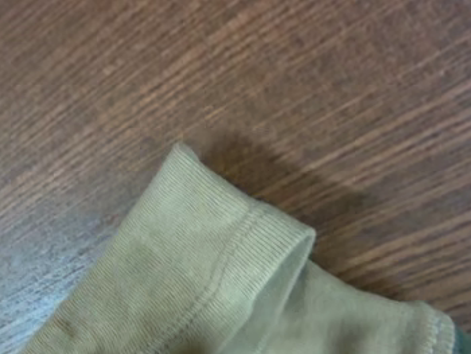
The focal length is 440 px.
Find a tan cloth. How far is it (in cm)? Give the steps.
Pixel: (205, 306)
Edges: (79, 286), (454, 333)
Span in pixels = √((454 - 79)² + (333 - 286)²) = 378 px
True span ≈ 9.9 cm
Depth = focal length · true span / span in pixels = 440 · 9.9 / 378 = 11.5 cm
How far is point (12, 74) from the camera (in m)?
0.15
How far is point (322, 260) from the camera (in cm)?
11.1
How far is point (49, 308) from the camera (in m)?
0.15
